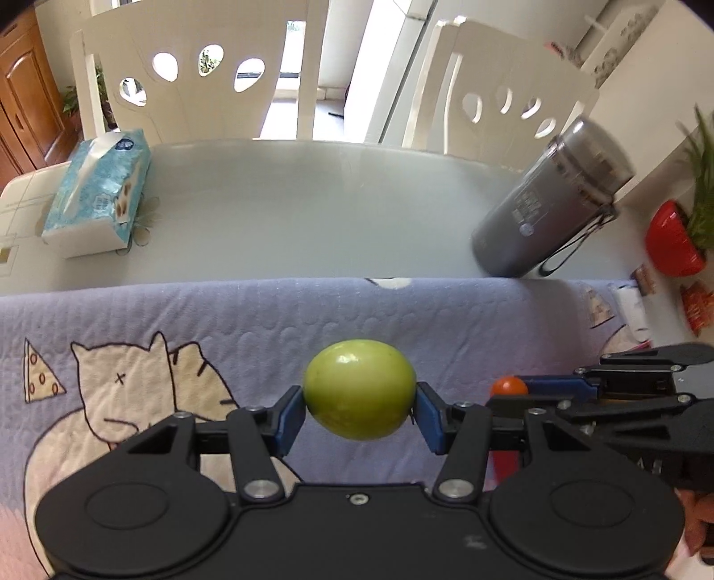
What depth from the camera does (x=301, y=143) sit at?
362mm

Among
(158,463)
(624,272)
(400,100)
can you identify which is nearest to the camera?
(158,463)

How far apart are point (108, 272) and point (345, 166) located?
0.936 ft

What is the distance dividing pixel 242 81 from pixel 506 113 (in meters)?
0.430

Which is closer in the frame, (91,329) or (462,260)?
(91,329)

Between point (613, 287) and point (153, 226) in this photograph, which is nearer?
point (153, 226)

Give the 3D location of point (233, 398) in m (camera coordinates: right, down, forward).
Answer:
(-0.090, 0.062, 0.224)

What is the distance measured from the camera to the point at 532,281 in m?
0.312

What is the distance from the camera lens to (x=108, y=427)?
189mm

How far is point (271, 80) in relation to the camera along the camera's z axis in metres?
0.374

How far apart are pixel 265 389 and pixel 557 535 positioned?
0.714ft

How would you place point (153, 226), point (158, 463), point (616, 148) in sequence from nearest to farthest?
point (158, 463), point (616, 148), point (153, 226)

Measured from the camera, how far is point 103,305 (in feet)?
0.697

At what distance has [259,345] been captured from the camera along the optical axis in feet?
0.783

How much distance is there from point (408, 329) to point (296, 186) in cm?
19.6

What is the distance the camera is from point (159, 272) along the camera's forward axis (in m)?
0.270

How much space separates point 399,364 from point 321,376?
34 mm

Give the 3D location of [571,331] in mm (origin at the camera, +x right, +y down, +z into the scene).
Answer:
(232, 21, 306)

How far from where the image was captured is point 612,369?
0.523 feet

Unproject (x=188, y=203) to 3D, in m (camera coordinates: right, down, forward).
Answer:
(-0.178, -0.115, 0.302)

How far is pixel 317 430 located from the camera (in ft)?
0.754

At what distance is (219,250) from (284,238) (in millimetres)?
63

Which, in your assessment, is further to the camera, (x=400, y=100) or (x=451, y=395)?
(x=400, y=100)
